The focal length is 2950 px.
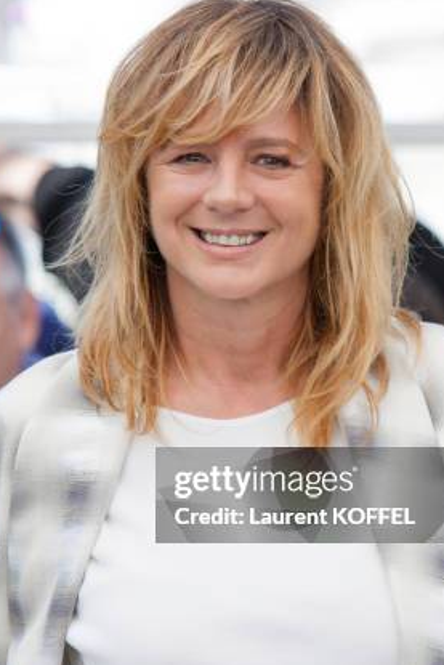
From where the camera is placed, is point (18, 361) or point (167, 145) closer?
point (167, 145)

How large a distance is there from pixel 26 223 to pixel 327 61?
430cm

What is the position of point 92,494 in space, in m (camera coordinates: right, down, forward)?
(-0.14, 0.17, 3.13)

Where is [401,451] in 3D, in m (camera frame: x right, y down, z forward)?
(0.19, 0.13, 3.13)

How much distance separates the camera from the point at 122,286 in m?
3.35

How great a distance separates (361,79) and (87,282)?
111cm

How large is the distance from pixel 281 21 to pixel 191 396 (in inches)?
16.9

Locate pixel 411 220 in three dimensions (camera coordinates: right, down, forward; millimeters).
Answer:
(227, -135, 3533)

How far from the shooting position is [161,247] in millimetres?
3217

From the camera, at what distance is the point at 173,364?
3.36 meters

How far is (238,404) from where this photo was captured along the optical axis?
3.23 meters

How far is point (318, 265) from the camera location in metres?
3.33

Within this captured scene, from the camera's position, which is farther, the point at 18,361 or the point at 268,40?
the point at 18,361

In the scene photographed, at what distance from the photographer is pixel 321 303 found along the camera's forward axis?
3.35 m

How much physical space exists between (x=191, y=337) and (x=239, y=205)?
304 millimetres

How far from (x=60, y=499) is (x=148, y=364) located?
0.24 meters

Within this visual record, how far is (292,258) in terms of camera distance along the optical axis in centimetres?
316

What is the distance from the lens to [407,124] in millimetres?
7596

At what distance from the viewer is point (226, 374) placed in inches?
129

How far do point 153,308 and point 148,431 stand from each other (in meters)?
0.24

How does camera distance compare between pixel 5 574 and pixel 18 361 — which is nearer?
pixel 5 574
